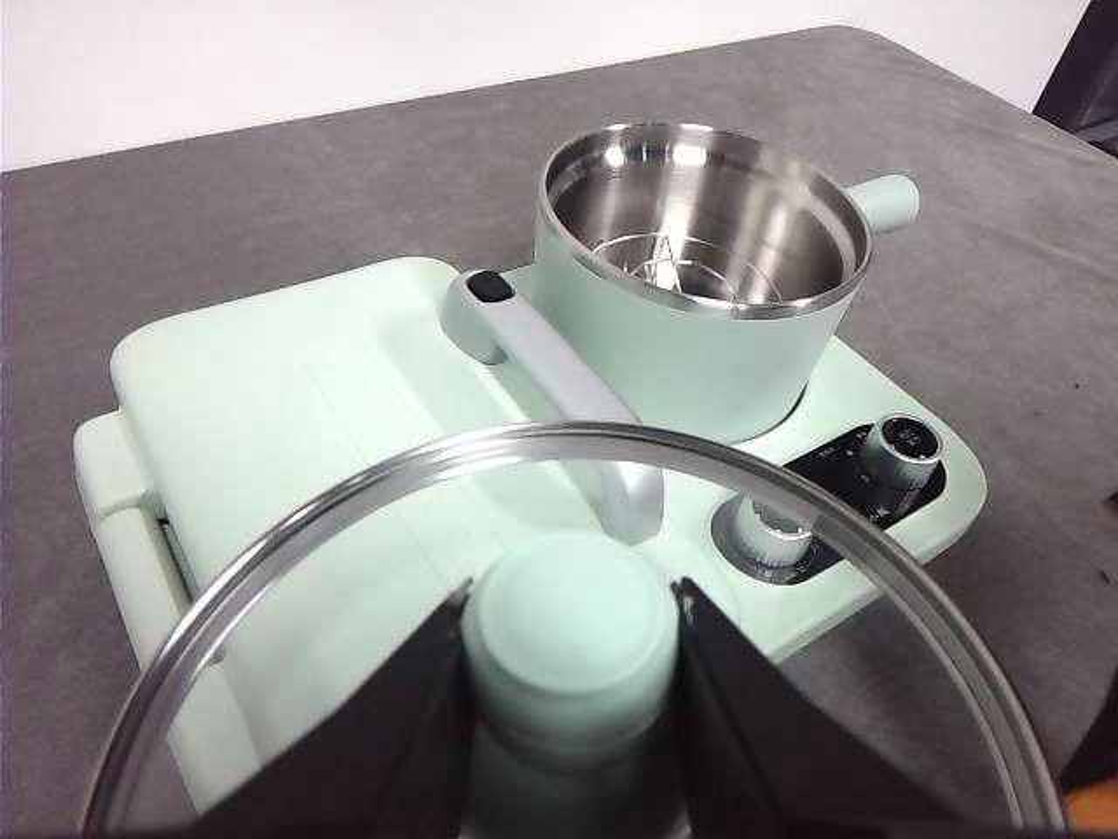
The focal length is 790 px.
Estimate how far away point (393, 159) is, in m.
0.63
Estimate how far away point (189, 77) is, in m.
0.60
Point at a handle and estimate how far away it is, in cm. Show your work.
Location: (886, 200)
Endpoints: (878, 177), (895, 230)
Size in pixels = √((895 - 878)² + (230 - 177)²) = 56 px
Actual size ≈ 3.2 cm
Depth = focal length · actual size / size in pixels = 790 · 3.2 / 56 = 45.1 cm
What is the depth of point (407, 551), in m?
0.29
